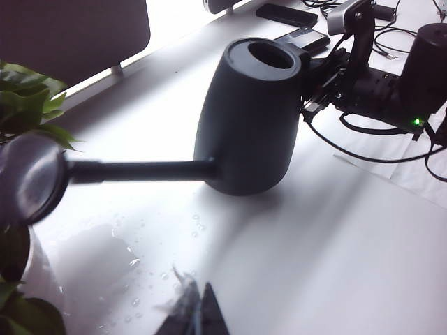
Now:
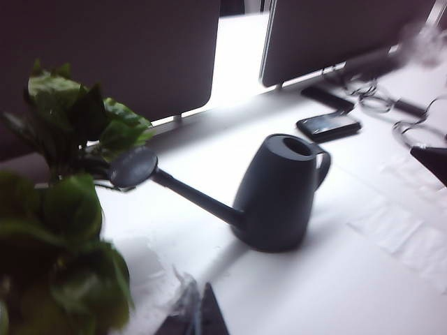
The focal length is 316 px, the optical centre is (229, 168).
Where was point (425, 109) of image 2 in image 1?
[395, 8]
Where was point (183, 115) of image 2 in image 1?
[122, 65]
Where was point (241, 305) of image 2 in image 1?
[236, 278]
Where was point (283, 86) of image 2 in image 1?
[235, 9]
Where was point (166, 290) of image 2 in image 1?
[145, 284]
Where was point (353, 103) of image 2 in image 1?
[316, 15]
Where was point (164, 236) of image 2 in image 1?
[129, 217]
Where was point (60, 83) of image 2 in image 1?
out of view
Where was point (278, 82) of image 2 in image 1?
[228, 4]
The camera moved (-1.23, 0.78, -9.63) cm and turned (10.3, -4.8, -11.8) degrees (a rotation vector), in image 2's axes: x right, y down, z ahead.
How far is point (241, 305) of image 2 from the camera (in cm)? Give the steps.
Same point in image 1: (236, 278)
Lens distortion: small
Corrected for the turn = (236, 278) rotated by (-10.3, 4.8, 11.8) degrees = (233, 349)
Disparity in y = 349 - 305 = 44 px
Pixels from centre = 349 - 168 = 181 px
Depth = (focal length * move down - pixels from centre * move ahead) / disparity = (316 * 0.78 - 181 * (-9.63)) / 44 = (246.48 - (-1743.03)) / 44 = 1989.51 / 44 = 45.2 cm
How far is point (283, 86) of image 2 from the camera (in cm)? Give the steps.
Same point in image 1: (235, 9)
Lens distortion: small
Corrected for the turn = (235, 9) rotated by (-10.3, 4.8, 11.8) degrees = (285, 80)
Disparity in y = 80 - 86 = -6 px, too small to triangulate
Estimated depth ~ 106.8 cm
